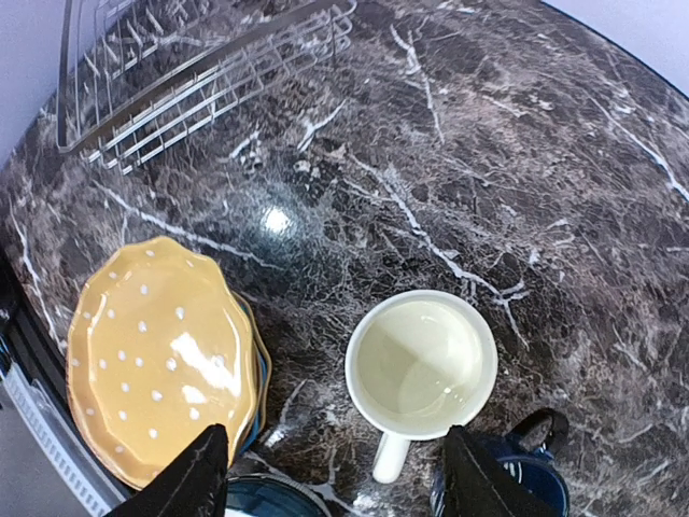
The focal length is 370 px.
lateral move to align with the dark blue mug at [530, 467]: 0.12 metres to the right
hand lateral shift for the cream bird plate at [162, 360]: 0.13 metres to the left
end effector to the cream bird plate at [162, 360] axial: 0.13 metres
the dark blue mug at [530, 467] approach-axis distance ahead of gripper: 0.05 metres
gripper-frame vertical shift to the dark blue mug at [530, 467]: 0.11 metres down
